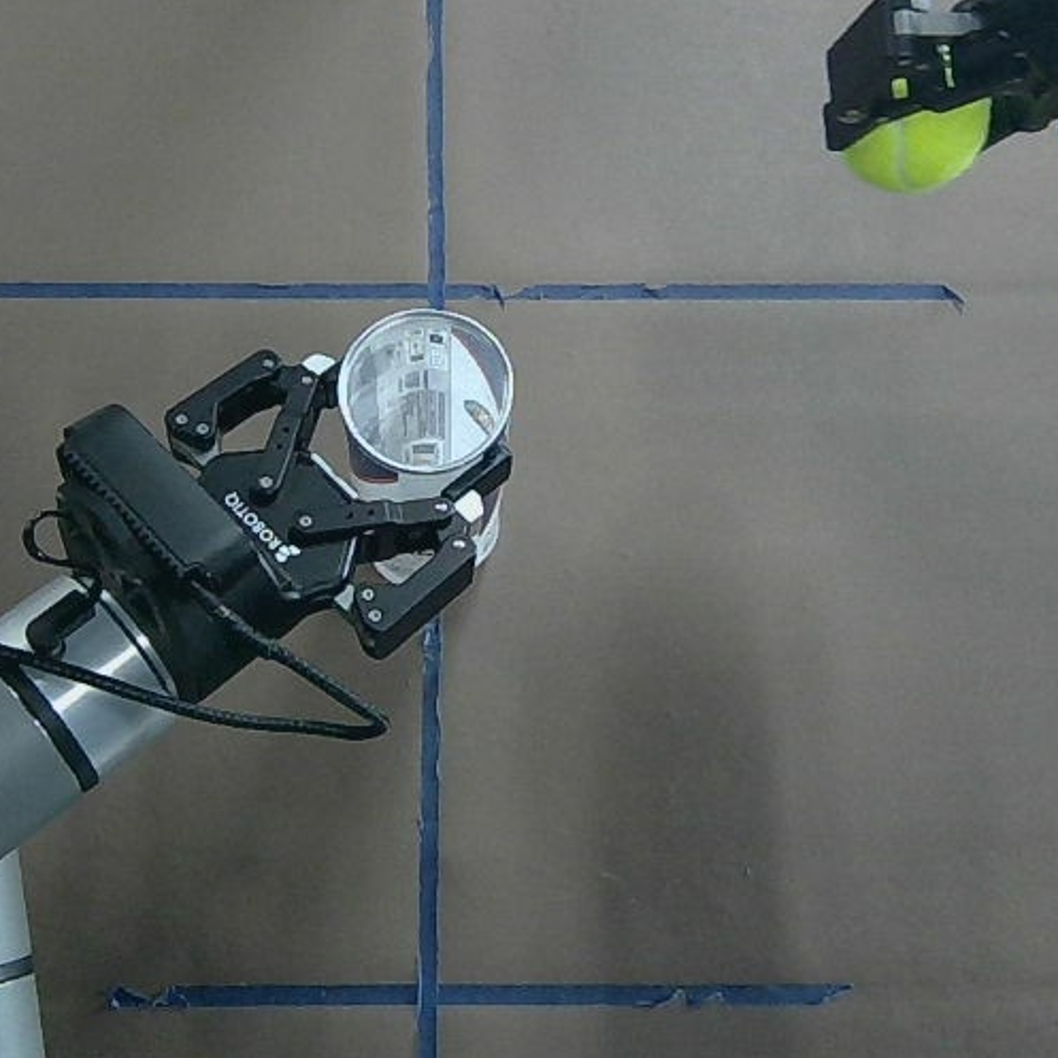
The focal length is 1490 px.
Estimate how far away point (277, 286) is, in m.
0.897
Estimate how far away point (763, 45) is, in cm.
96.6
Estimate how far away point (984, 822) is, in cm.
79.0
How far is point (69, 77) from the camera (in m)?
0.944
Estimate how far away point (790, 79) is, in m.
0.949
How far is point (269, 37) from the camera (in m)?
0.958
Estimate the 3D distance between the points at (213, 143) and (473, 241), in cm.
17.6
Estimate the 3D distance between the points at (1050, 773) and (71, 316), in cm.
61.3
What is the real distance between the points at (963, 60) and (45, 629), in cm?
40.6
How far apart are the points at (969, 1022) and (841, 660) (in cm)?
19.3
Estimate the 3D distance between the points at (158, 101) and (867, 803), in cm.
59.8
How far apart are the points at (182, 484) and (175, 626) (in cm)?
5.9
